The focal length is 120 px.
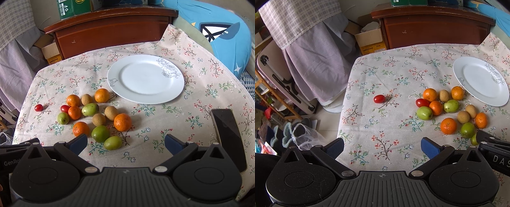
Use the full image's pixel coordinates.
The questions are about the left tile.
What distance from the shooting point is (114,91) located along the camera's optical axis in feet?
0.877

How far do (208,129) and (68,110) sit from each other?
0.311 metres

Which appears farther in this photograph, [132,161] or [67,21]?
[67,21]

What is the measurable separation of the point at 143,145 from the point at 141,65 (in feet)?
0.782

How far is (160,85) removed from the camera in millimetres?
288

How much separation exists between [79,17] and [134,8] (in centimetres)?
18.4

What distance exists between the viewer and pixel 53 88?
1.050 feet

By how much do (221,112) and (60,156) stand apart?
31.3 centimetres

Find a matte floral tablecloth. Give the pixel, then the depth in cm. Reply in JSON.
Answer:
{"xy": [159, 127], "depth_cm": 22.3}

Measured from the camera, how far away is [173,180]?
0.047 metres

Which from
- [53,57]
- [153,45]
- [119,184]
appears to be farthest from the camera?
[53,57]

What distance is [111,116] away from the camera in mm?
222

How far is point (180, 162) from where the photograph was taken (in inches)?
2.44

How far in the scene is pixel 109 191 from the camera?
4.1cm

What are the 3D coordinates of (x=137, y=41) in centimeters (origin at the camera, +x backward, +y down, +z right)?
(-41.8, -25.9, 4.6)

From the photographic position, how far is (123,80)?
0.304m

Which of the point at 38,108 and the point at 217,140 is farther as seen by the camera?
the point at 38,108

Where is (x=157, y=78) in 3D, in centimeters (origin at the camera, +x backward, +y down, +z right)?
(-30.6, -7.8, 8.5)
